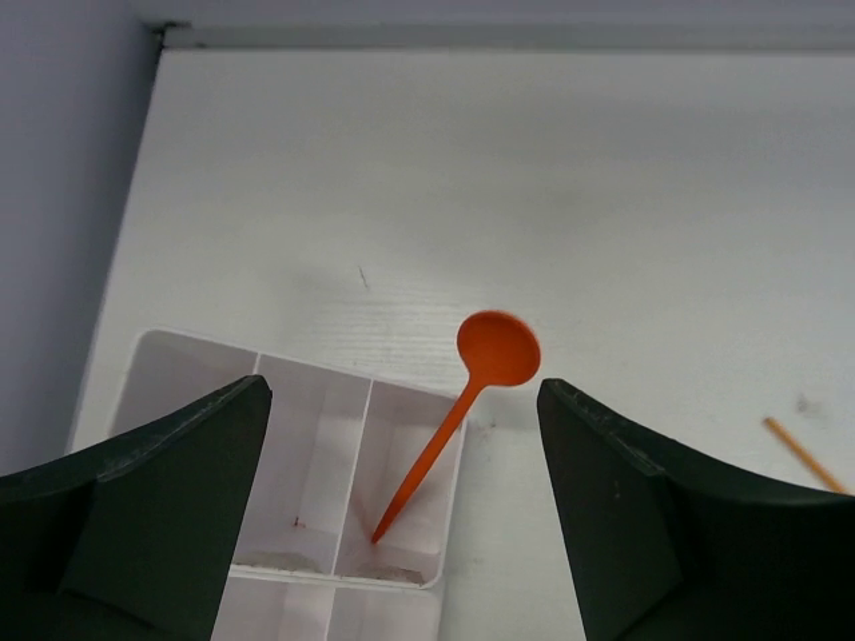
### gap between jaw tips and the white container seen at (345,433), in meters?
0.201

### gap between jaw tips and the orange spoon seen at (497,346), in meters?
0.099

